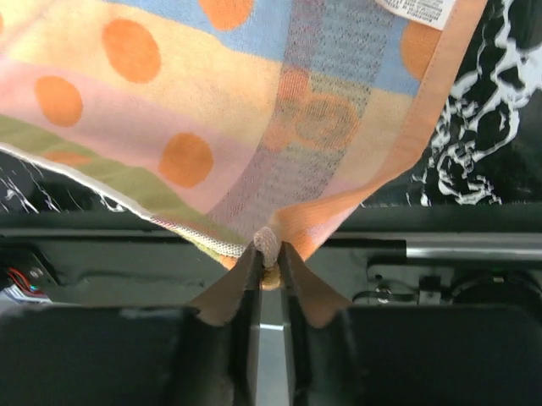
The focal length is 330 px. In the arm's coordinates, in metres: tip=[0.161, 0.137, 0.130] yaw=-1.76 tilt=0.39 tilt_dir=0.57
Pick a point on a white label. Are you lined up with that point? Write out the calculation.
White label: at (432, 13)
Where the gripper would land: (311, 156)
Error right in the picture ≈ 0.060 m
Error up in the picture ≈ 0.087 m
Picture right, in the arm's axes = (cos(yaw), sin(yaw)) = (cos(-1.76), sin(-1.76)) = (-0.188, -0.982)
Picture up, in the arm's axes = (-sin(yaw), cos(yaw)) = (0.982, -0.188)
Move = error right * picture right + error up * picture up = 0.060 * (-0.188, -0.982) + 0.087 * (0.982, -0.188) = (0.074, -0.075) m
New position = tip + move = (0.161, 0.137) + (0.074, -0.075) = (0.235, 0.062) m
Distance to move = sqrt(0.074^2 + (-0.075)^2) = 0.105 m
Lined up (within 0.02 m)? 0.105 >= 0.02, so no
